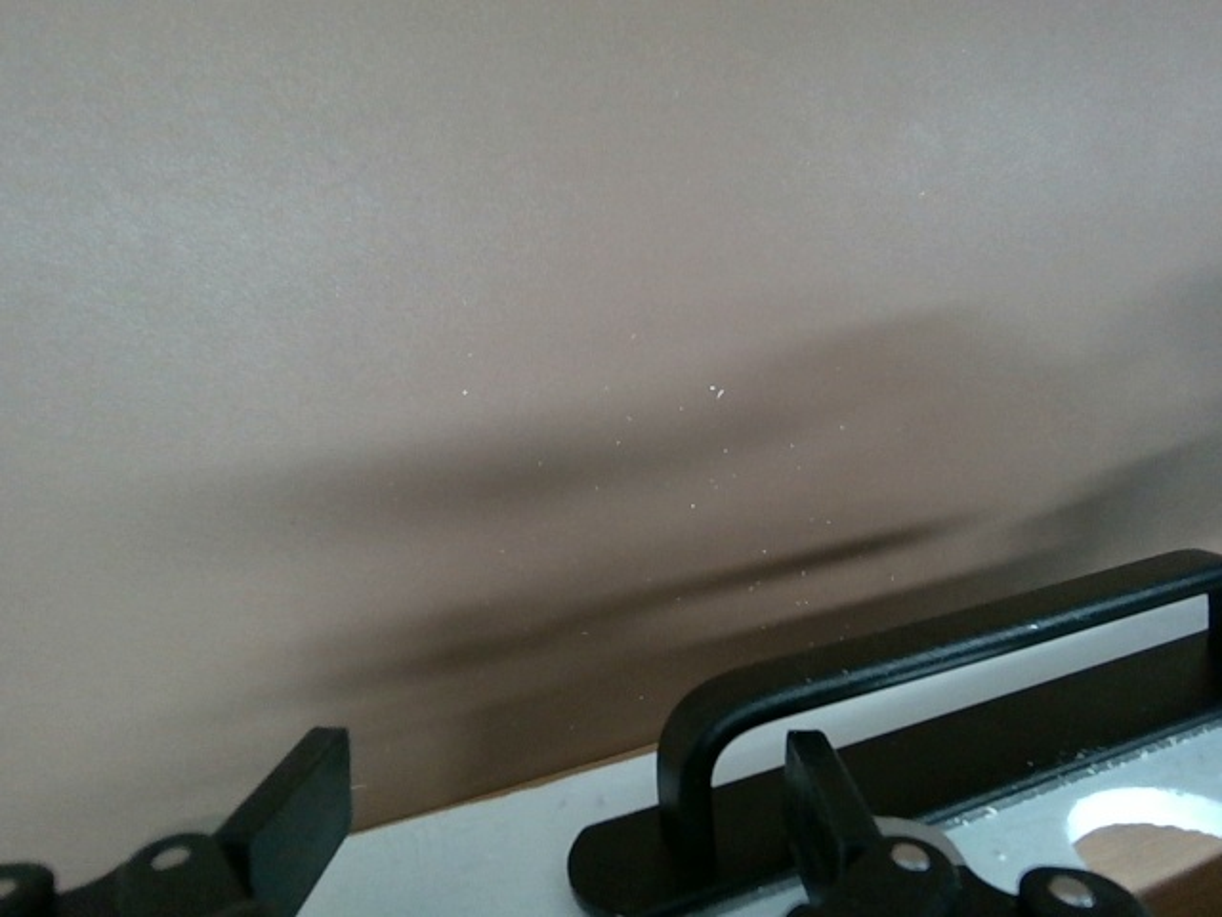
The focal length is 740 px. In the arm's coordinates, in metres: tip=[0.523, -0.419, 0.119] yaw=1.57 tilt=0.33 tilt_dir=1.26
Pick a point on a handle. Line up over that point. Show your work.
Handle: pixel (745, 698)
Where the gripper would land: (485, 572)
Offset right in the image ≈ 0.035 m
Offset up in the image ≈ 0.013 m, after correcting for the viewing angle (in raw pixels, the point is below the landing spot)
Image right, in the arm's axes = (cos(yaw), sin(yaw)) = (cos(1.57), sin(1.57)) = (0.001, 1.000)
Image up, in the arm's axes = (-sin(yaw), cos(yaw)) = (-1.000, 0.001)
Move = offset right × image right + offset up × image up = 0.035 × (0.001, 1.000) + 0.013 × (-1.000, 0.001) = (-0.013, 0.035) m
Goal = tip + move = (0.523, -0.419) + (-0.013, 0.035) = (0.510, -0.384) m
Length of the move = √((-0.013)² + 0.035²) = 0.037 m
Lined up to begin with (within 0.02 m)? 0.037 ≥ 0.02, so no
